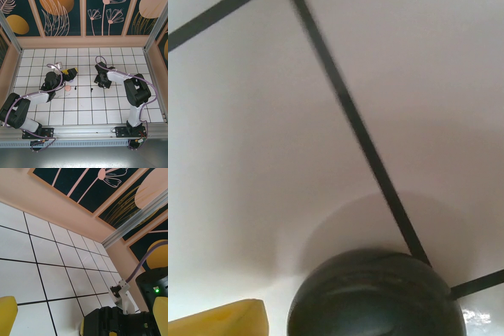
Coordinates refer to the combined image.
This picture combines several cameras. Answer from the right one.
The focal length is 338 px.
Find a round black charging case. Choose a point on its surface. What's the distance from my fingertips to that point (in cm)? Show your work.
Where the fingertips would meet: at (386, 315), depth ≈ 9.3 cm
Round black charging case: at (376, 320), depth ≈ 8.4 cm
Forward = object depth - fingertip depth = 8.4 - 9.3 = -0.9 cm
Right of the fingertips ≈ -0.3 cm
Down from the fingertips ≈ -0.2 cm
Distance = sqrt(forward^2 + right^2 + down^2) = sqrt((-0.9)^2 + (-0.3)^2 + (-0.2)^2) = 1.0 cm
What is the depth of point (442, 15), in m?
0.083
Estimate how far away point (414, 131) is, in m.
0.090
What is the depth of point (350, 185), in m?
0.096
